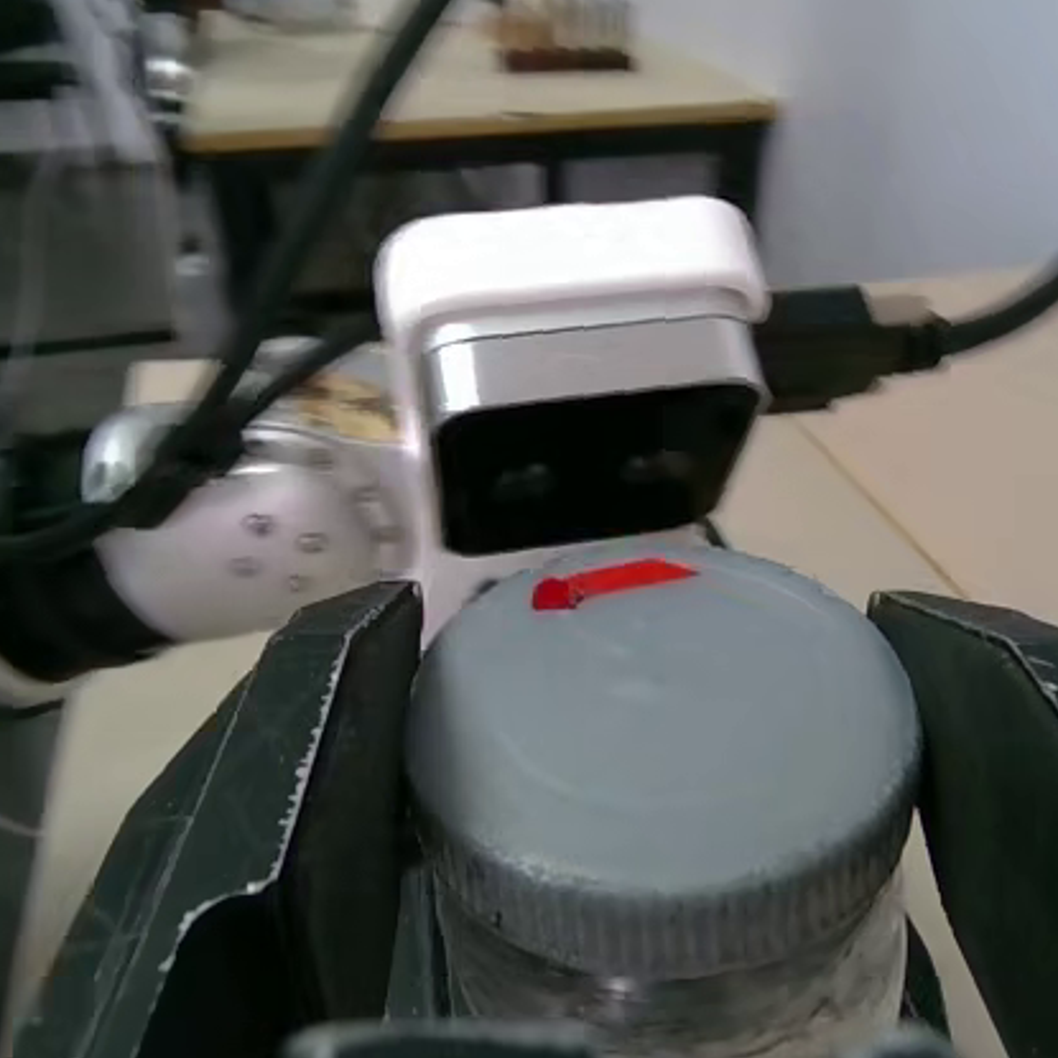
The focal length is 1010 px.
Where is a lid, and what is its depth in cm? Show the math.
Position in the image: (666, 750)
Endpoints: (408, 748), (917, 771)
Span in the image = √((917 − 408)² + (771 − 748)²) = 510 px
Real span ≈ 4.2 cm
Distance from the camera = focal length × real span / span in the image = 1010 × 4.2 / 510 = 8.3 cm
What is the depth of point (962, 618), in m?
0.087
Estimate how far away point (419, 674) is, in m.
0.094
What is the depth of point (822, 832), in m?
0.075
